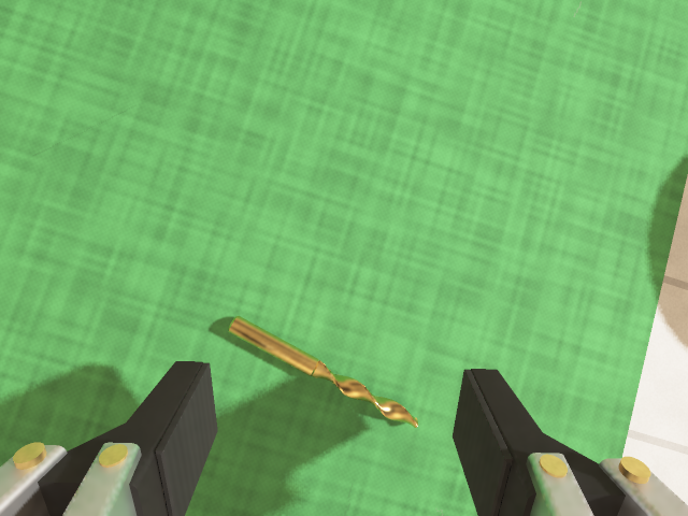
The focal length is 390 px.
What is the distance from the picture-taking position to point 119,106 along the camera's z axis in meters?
0.128

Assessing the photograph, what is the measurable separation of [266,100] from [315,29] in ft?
0.103

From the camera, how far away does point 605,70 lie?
144 mm

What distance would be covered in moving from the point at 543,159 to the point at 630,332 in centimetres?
6.9

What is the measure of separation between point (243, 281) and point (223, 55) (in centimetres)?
7.8

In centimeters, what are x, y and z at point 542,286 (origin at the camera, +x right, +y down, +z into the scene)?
(7.0, 1.0, 13.6)

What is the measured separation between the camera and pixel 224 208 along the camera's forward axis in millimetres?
129

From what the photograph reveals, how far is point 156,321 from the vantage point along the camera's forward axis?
12.4 cm

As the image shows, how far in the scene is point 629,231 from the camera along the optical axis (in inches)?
5.52

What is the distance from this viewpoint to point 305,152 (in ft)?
0.434

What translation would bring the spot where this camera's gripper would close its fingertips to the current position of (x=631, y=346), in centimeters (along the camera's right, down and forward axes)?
(10.5, -0.7, 3.3)

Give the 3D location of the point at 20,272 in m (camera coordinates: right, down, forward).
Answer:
(-0.102, 0.005, 0.122)

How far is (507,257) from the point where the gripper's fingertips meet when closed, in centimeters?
7.8

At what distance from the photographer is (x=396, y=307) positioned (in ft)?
0.430

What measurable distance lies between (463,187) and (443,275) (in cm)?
3.2

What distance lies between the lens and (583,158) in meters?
0.141

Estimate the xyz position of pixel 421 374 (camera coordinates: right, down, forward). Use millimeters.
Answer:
(26, 39, 130)

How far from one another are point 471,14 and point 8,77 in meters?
0.160

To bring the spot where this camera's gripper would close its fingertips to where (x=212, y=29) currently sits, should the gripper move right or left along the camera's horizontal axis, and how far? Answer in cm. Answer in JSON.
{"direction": "left", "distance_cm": 4.3}

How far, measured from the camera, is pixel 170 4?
13.2 cm

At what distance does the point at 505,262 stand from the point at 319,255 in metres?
0.065
